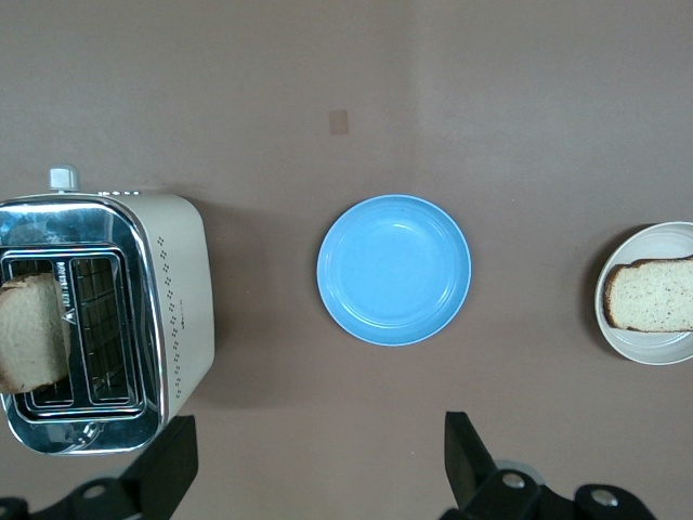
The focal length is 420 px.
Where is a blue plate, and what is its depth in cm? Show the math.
Position in the image: (393, 259)
Edge pixels: (317, 270), (470, 270)
Size in the image = 470 − 317 = 153 px
True size ≈ 19.7 cm
Distance from the camera = focal length × true size / size in the image = 420 × 19.7 / 153 = 54.1 cm
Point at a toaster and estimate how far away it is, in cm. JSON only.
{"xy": [123, 254], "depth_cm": 36.5}
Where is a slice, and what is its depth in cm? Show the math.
Position in the image: (648, 293)
Edge pixels: (648, 259), (648, 332)
Size in the image = 332 − 259 = 73 px
True size ≈ 10.0 cm
Distance from the camera = focal length × true size / size in the image = 420 × 10.0 / 73 = 57.5 cm
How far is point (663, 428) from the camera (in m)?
0.614
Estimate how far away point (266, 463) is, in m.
0.604
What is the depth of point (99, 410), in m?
0.395
